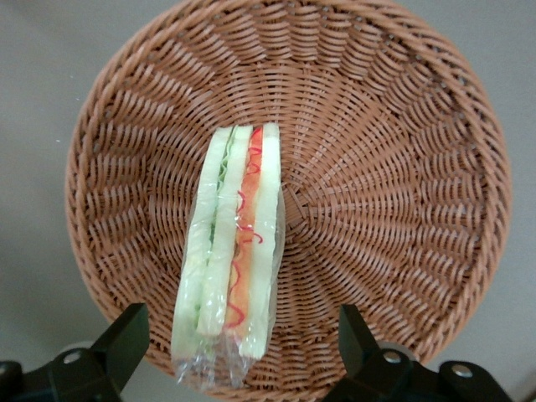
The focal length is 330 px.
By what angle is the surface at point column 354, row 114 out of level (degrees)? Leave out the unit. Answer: 8
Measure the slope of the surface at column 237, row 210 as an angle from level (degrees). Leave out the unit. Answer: 40
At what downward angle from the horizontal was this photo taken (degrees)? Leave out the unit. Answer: 78
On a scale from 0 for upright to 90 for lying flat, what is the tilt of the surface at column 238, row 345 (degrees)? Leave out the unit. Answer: 71
